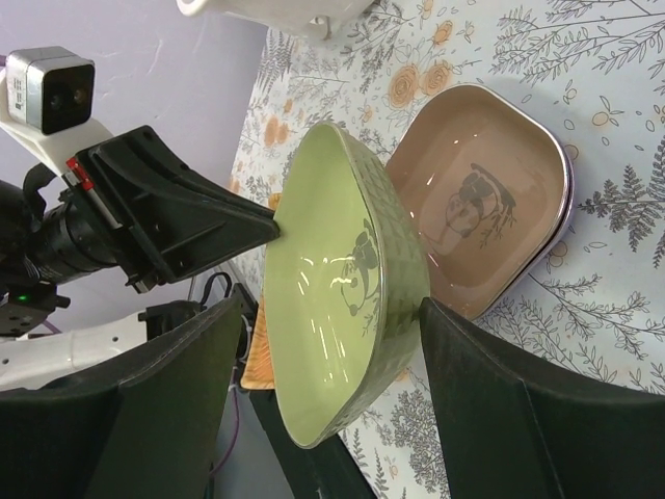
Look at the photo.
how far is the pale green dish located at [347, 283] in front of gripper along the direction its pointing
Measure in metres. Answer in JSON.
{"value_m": 0.057}
